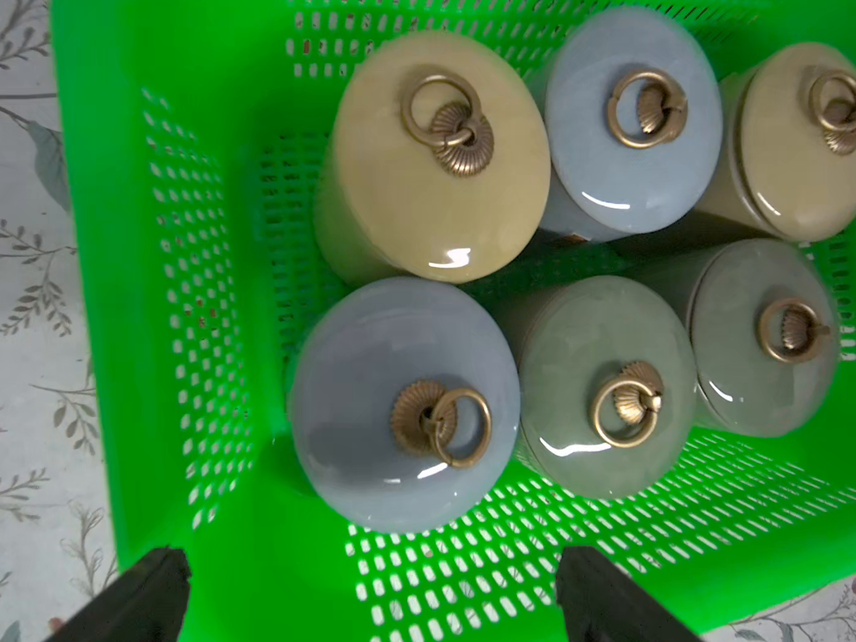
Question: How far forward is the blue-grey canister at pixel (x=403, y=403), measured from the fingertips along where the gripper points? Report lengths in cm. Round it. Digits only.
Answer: 4

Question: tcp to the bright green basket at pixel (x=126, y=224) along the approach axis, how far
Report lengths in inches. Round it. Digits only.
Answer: 2

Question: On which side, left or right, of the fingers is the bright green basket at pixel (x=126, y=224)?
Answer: left

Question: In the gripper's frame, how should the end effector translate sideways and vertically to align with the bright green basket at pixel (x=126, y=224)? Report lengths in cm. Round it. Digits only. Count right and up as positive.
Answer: [-7, 6]

